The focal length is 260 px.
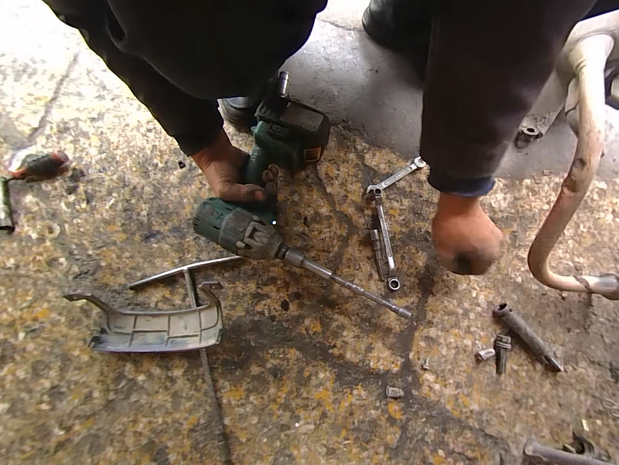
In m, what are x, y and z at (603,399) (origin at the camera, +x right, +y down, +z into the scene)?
(0.431, 0.245, 0.386)

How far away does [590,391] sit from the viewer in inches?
15.33

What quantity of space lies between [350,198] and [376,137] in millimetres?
127

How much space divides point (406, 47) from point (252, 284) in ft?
1.55

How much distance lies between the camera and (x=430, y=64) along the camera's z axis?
26.8 centimetres

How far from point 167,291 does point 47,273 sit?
210mm

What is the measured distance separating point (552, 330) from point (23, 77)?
1060 millimetres

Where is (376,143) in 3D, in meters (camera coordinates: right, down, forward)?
(0.121, -0.162, 0.476)

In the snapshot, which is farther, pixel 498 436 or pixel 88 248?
pixel 88 248

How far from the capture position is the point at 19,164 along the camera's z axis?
1.542 ft

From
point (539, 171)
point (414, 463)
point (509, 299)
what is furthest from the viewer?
point (539, 171)

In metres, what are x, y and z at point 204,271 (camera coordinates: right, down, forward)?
(-0.173, 0.064, 0.432)

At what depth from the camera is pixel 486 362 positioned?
15.70 inches

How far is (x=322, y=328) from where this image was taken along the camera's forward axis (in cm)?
41.3

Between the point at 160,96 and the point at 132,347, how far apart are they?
0.36 metres

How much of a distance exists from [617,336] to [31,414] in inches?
35.24

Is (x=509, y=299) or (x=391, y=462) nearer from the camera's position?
(x=391, y=462)

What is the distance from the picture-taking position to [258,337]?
413 millimetres

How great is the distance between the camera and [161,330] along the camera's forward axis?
0.41 meters

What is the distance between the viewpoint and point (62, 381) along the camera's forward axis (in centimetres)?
40.3

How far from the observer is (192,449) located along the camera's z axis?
1.253 ft

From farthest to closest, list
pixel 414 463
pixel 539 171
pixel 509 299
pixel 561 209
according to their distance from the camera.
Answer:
pixel 539 171, pixel 509 299, pixel 414 463, pixel 561 209

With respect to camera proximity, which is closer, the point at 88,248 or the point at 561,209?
the point at 561,209
